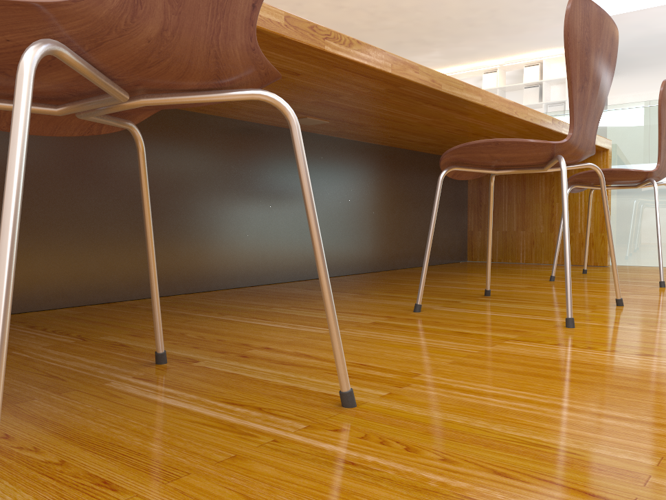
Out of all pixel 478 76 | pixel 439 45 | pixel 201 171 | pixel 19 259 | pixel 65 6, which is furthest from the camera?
pixel 478 76

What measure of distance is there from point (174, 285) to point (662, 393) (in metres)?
1.38

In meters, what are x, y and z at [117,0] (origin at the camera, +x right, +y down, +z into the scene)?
(-0.18, -0.21, 0.51)

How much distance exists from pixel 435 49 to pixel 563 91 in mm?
2138

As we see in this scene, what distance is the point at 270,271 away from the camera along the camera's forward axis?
7.05ft

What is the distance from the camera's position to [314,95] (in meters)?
1.64

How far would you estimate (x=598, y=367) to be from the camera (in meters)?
0.91

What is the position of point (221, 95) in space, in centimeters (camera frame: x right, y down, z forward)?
(-12, -17, 65)

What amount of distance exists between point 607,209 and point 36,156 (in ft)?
4.68

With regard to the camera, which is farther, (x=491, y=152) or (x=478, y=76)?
(x=478, y=76)

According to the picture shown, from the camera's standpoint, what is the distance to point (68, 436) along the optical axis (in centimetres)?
62

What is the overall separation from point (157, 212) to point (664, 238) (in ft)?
7.78

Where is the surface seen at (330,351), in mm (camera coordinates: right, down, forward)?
(-5, 170, 1029)

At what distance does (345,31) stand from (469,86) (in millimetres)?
7147

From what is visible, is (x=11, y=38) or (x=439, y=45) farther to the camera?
(x=439, y=45)

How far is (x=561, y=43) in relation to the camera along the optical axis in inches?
342

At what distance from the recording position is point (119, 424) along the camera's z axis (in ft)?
2.14

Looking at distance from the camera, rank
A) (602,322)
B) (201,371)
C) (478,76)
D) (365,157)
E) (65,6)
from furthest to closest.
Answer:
(478,76) > (365,157) > (602,322) > (201,371) > (65,6)

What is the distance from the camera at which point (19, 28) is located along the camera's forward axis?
48 centimetres

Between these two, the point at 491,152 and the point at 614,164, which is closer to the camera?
the point at 491,152

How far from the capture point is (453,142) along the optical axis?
2601 mm

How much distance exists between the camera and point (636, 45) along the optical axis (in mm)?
8788

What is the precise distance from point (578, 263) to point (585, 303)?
4.92 feet
